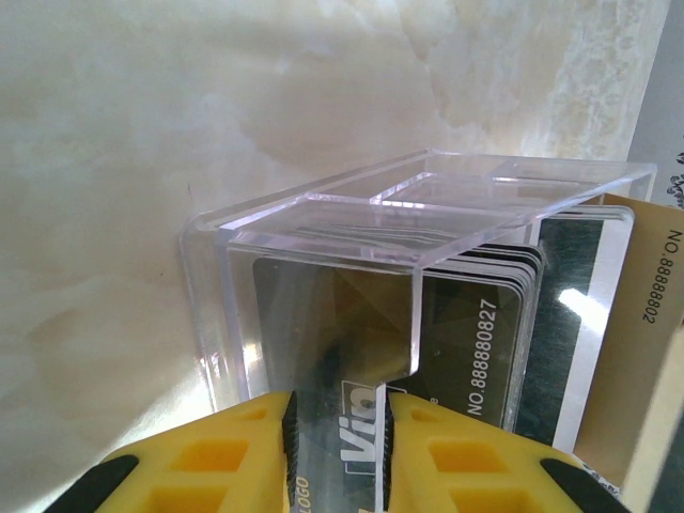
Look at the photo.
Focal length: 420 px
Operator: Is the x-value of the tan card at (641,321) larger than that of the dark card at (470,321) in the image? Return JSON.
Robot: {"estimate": "yes"}
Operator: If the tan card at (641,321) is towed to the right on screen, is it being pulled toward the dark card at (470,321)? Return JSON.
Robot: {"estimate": "no"}
